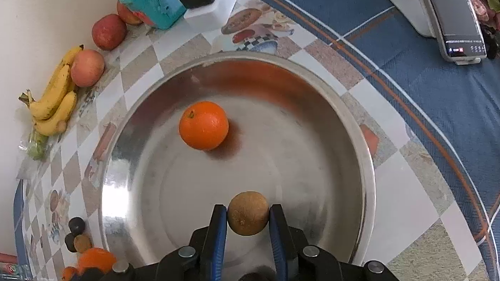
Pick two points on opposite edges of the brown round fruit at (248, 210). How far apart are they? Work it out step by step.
Actual size ≈ 2.7 cm
Edges: (248, 191), (248, 235)
Apparent size = 235 − 191 = 44 px
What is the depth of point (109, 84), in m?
0.286
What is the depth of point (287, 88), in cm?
15.1
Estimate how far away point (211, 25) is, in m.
0.227
